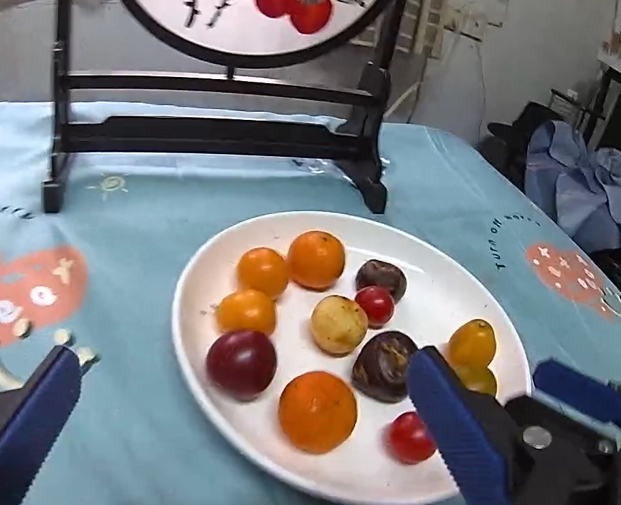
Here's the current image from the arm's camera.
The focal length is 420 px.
depth reading for the point at <100, 355>	23.1 centimeters
the point at <331, 27> camera depth	37.2 centimeters
depth at the point at <242, 441>	18.2 centimeters
depth to the point at <26, 86>	79.3 centimeters
farther object (the point at <326, 206> | the point at <366, 234>)	the point at <326, 206>
camera depth of the point at <385, 429>	24.2 centimeters
